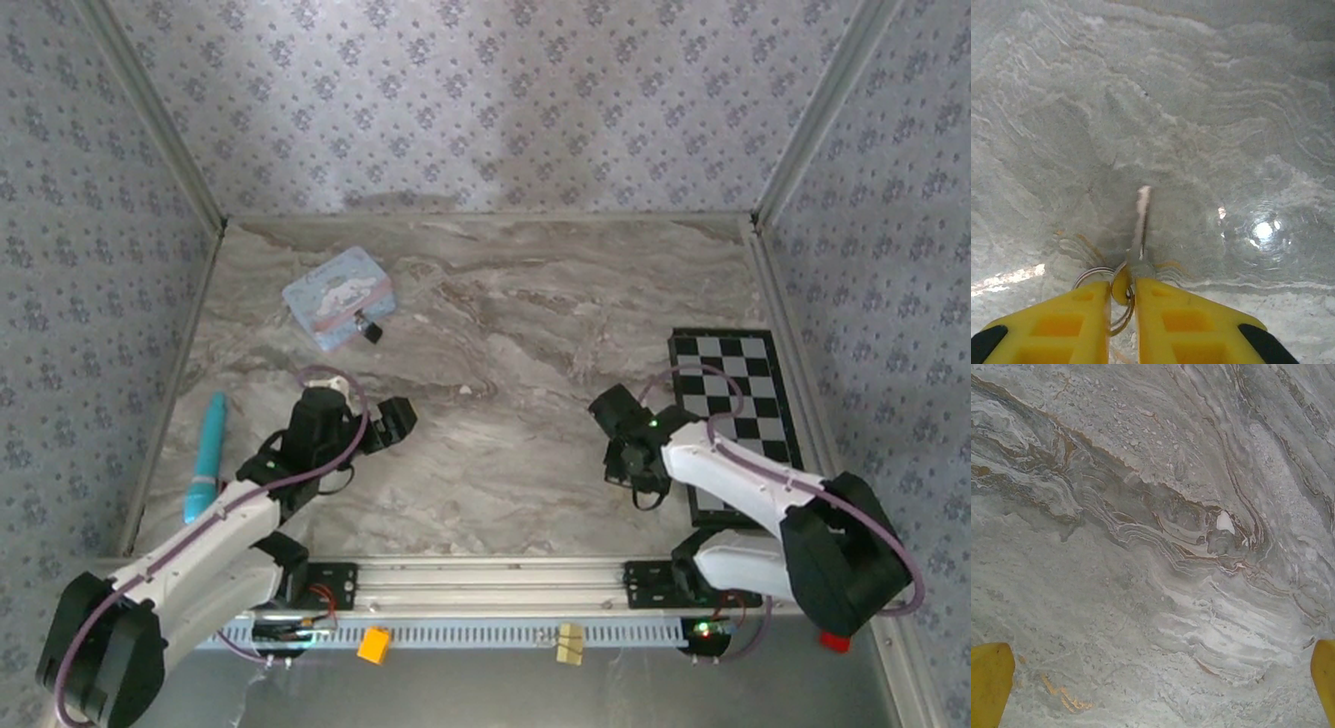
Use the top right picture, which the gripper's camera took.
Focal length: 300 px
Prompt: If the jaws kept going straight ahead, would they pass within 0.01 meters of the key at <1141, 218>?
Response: no

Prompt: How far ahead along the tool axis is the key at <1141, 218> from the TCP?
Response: 1.2 centimeters

